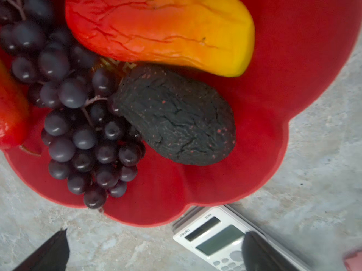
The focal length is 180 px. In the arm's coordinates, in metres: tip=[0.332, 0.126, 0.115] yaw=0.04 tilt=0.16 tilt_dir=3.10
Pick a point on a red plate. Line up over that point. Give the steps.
Red plate: at (306, 43)
Going straight down, the gripper lands at: (170, 142)
Offset right in the picture ~ 0.074 m
Offset up in the picture ~ 0.085 m
Picture right, in the arm's axes = (cos(yaw), sin(yaw)) = (cos(0.04), sin(0.04)) = (0.999, 0.040)
Picture up, in the arm's axes = (-sin(yaw), cos(yaw)) = (-0.040, 0.999)
Move = offset right * picture right + offset up * picture up = 0.074 * (0.999, 0.040) + 0.085 * (-0.040, 0.999) = (0.071, 0.088) m
New position = tip + move = (0.332, 0.126) + (0.071, 0.088) = (0.403, 0.214) m
Distance to move = sqrt(0.071**2 + 0.088**2) = 0.113 m
Lined up before moving (within 0.02 m)? 0.113 >= 0.02, so no
